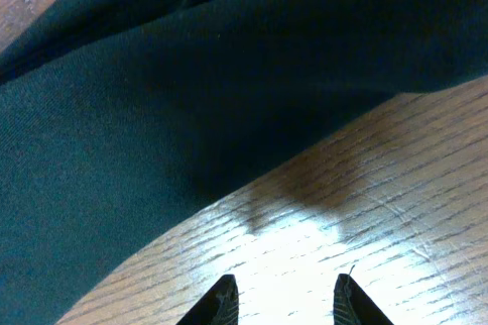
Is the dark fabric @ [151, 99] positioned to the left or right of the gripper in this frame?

left

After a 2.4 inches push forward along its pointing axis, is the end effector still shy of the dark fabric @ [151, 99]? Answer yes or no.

No.

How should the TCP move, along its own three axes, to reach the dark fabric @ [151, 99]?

Left: 1.6 inches; up: 2.1 inches; forward: 1.1 inches.

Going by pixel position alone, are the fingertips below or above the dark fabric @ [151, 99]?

Below.

